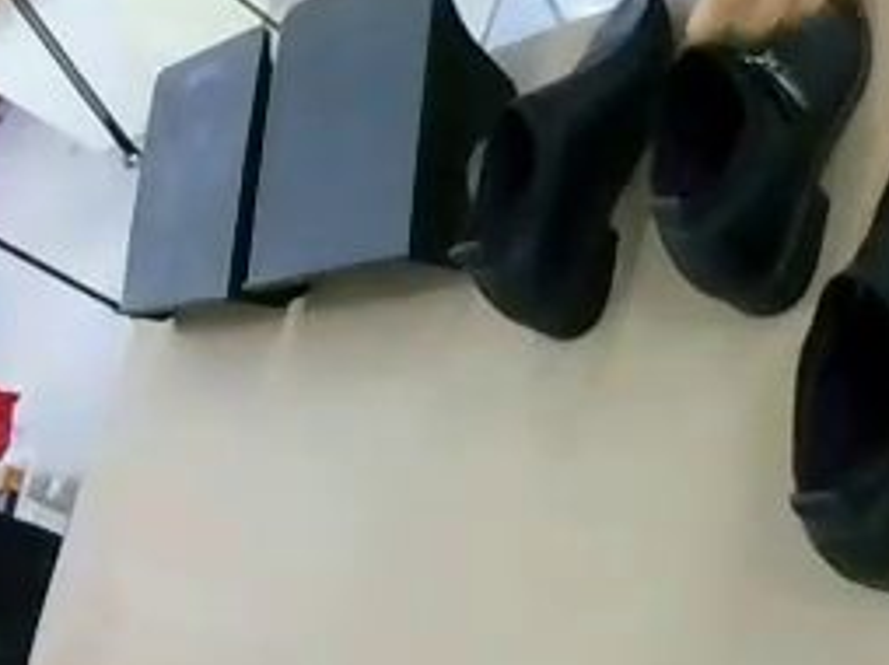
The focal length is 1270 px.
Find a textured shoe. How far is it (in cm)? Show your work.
Pixel: (754, 117)
Endpoints: (662, 112), (824, 156)
Apparent size = √((824 − 662)² + (156 − 112)²) = 168 px
True size ≈ 9.4 cm
Depth = focal length × true size ÷ apparent size = 1270 × 9.4 ÷ 168 = 71.1 cm
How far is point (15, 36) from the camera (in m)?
3.665
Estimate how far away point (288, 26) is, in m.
1.031
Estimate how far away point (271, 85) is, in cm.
103.1
